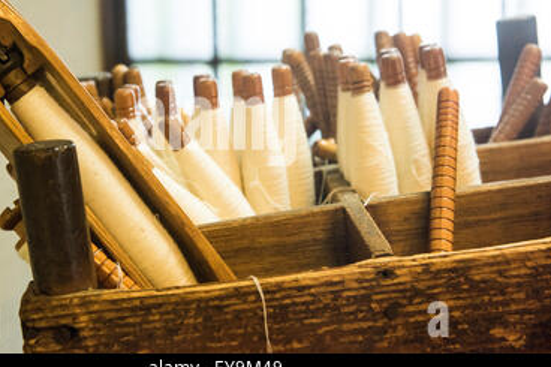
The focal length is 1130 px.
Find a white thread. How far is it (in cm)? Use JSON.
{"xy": [108, 192], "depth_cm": 61.7}
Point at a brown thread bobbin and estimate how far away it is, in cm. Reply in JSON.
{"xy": [443, 173], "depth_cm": 70.9}
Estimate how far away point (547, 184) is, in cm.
72.4
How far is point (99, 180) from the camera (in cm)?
61.6
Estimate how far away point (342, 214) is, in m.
0.70
